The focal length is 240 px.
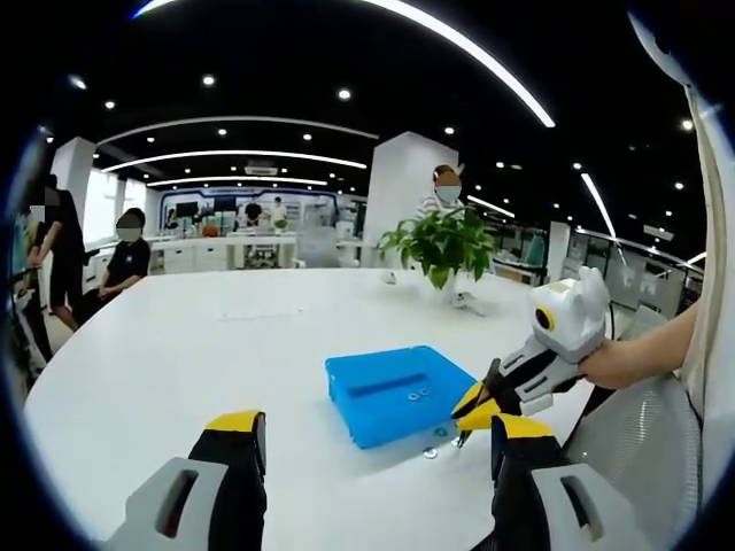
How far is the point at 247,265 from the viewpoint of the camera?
4184mm

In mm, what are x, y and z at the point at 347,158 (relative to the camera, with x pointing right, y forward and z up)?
(-712, 4380, 2899)

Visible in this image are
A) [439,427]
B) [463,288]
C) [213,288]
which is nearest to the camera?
[439,427]

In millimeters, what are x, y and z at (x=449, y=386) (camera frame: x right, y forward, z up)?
(97, 323, -124)

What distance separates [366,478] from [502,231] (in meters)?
5.43

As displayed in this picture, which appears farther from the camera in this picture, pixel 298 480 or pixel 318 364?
pixel 318 364

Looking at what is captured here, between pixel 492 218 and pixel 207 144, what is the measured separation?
5.99m

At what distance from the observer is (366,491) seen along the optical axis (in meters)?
0.17

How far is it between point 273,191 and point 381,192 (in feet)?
9.51

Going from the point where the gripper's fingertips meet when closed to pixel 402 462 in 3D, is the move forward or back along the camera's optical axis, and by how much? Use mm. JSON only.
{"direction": "forward", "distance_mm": 99}

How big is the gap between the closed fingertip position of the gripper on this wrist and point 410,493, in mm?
141

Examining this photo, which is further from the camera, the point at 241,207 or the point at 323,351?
the point at 241,207

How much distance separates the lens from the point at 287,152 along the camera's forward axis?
3.86m

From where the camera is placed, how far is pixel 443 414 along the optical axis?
0.27 metres

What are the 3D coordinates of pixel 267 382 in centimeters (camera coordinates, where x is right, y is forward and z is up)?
(-16.7, 31.1, -12.1)

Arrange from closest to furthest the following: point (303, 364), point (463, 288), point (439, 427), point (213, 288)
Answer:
point (439, 427) < point (303, 364) < point (213, 288) < point (463, 288)

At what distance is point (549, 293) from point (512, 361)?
0.09 m

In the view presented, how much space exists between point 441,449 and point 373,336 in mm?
305

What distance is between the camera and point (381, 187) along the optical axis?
3.30 m

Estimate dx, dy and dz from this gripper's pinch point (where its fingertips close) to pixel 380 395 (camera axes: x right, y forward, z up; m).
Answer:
(-0.005, 0.205, -0.075)

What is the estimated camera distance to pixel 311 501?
0.15m

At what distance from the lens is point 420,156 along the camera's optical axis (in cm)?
286.0

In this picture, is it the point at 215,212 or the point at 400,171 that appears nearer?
the point at 400,171

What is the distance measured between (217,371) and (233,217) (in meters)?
5.21

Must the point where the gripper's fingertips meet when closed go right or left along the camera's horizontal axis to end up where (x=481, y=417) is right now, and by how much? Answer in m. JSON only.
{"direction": "right", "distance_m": 0.092}

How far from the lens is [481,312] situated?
72.6cm

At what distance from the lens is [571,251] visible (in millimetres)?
4078
